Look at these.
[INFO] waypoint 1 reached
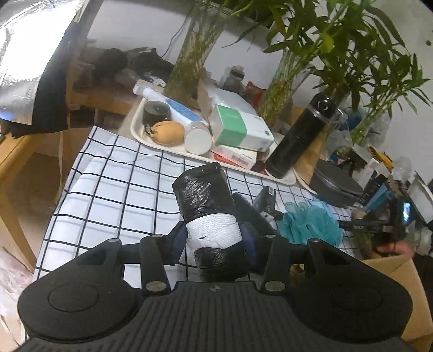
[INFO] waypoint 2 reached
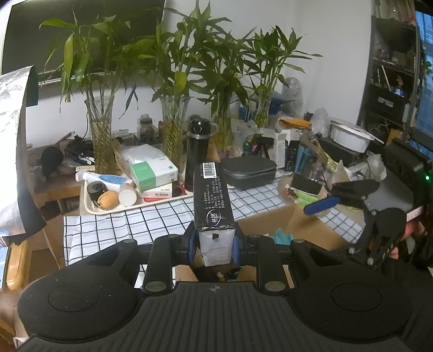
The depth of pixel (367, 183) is 0.234 m.
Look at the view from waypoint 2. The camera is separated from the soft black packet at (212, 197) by 0.130 m.
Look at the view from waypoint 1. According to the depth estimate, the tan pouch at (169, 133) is 0.364 m from the camera.
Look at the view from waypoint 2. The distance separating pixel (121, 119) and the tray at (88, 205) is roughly 0.705 m.
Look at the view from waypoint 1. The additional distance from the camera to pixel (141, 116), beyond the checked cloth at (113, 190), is 0.139 m.
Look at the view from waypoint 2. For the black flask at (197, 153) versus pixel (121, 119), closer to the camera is the black flask at (197, 153).
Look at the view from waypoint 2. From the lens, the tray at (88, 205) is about 0.504 m away.
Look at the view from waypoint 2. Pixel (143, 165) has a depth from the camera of 0.595 m.
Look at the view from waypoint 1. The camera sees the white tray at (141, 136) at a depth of 0.367 m.
